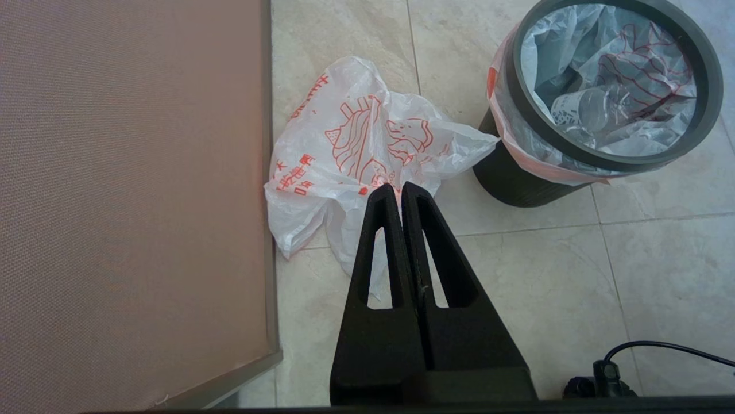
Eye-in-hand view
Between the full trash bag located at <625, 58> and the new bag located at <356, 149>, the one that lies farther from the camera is the new bag.
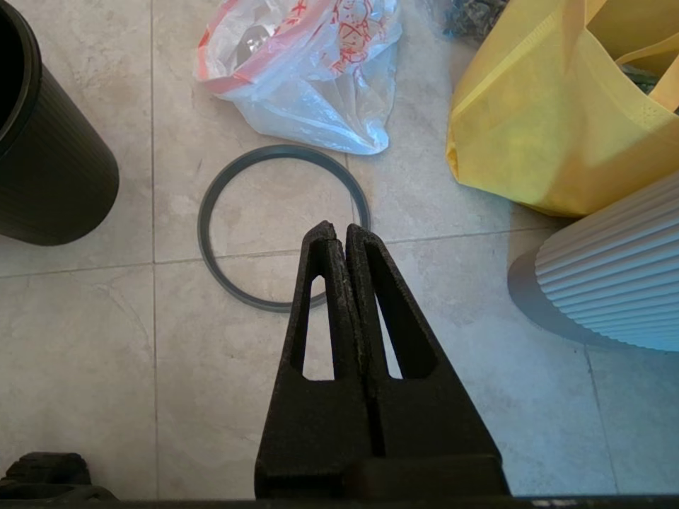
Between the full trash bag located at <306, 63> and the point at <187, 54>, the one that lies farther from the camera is the point at <187, 54>.
